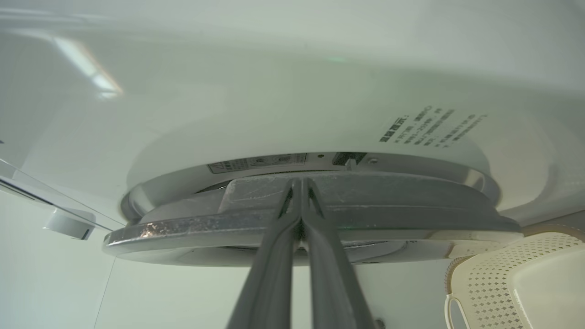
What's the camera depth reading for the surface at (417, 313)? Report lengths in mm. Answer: Depth: 654 mm.
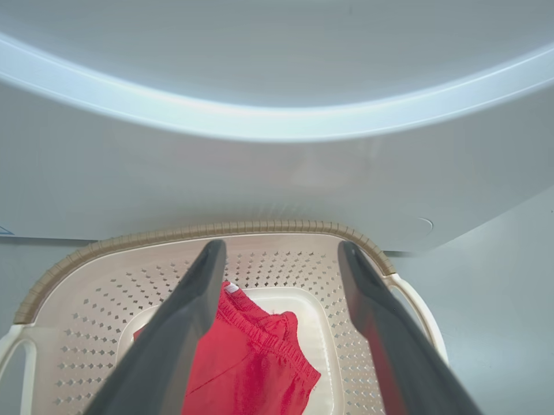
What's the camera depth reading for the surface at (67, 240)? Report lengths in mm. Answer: Depth: 322 mm.
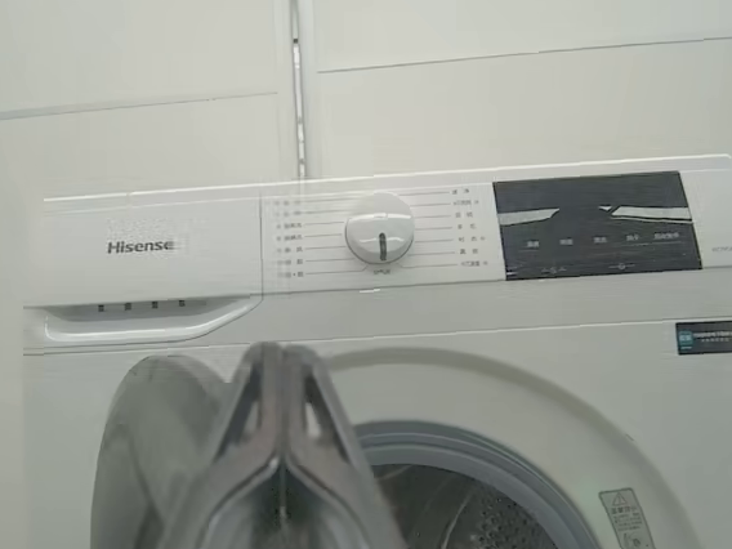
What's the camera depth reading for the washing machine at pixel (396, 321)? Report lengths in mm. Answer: Depth: 461 mm.
